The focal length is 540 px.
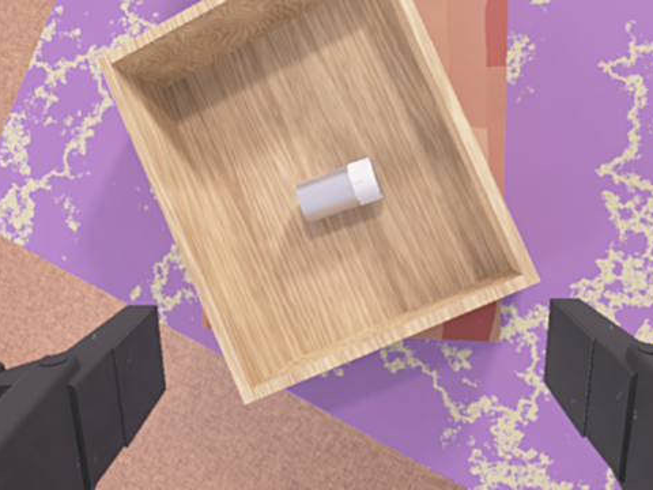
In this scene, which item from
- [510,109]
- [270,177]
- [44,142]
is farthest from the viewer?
[44,142]

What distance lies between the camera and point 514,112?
41.0cm

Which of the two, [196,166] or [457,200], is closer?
[457,200]

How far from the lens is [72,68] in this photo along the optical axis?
0.49 metres

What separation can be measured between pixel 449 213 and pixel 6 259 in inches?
55.15

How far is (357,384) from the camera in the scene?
44.3cm

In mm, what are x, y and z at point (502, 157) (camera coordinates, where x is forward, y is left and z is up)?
(412, -138, 69)

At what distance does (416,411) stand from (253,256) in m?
0.18

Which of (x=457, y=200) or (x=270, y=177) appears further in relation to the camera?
(x=270, y=177)

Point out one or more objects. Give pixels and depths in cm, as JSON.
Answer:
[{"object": "battery", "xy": [339, 191], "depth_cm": 40.6}, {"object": "bin", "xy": [285, 123], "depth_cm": 44.8}]

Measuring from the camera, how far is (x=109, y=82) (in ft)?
1.32

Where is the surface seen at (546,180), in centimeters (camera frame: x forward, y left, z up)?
(40.6, -17.0, 5.0)

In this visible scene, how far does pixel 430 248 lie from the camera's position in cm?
42.4

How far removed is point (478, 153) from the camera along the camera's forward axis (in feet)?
1.13

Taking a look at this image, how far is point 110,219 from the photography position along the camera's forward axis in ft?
1.60

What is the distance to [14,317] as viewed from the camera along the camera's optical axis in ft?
4.81

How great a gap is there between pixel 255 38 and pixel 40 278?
1.23 meters

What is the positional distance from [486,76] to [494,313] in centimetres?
18.6
